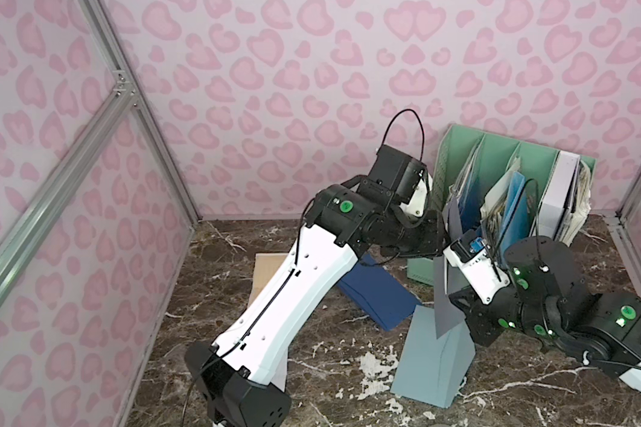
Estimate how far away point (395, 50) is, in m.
0.937
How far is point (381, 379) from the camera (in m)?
0.937
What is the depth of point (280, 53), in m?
0.938
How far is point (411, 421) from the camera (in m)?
0.882
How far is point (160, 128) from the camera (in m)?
1.054
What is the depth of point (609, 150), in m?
1.122
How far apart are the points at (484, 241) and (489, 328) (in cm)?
12.4
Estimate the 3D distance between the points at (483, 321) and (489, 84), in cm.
61.9
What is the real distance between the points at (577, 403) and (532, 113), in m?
0.643
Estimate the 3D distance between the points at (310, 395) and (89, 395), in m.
0.420
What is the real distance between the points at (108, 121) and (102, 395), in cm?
53.3
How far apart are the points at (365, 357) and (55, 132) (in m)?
0.707
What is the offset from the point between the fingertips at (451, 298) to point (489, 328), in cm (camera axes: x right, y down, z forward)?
3.8, 3.1, -9.1
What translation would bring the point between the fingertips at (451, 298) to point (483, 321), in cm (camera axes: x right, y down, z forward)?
2.8, 2.0, -9.8
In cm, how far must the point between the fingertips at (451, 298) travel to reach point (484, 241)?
15.8
